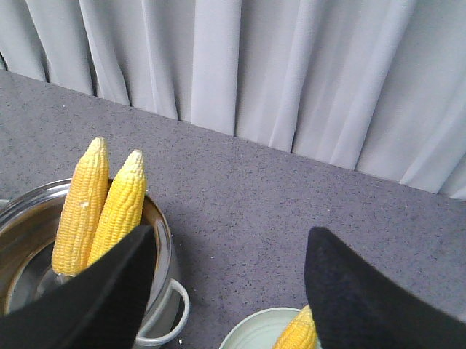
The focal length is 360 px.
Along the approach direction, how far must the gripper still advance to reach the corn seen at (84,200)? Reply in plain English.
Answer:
297 mm forward.
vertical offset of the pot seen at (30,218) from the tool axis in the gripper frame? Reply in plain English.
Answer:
You'd move 165 mm down.
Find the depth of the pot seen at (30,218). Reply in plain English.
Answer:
Its depth is about 470 mm.
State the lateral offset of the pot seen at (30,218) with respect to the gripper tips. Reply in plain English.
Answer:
Looks like 258 mm left.
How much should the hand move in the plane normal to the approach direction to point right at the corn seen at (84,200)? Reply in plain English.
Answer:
Move 177 mm left and 130 mm down.
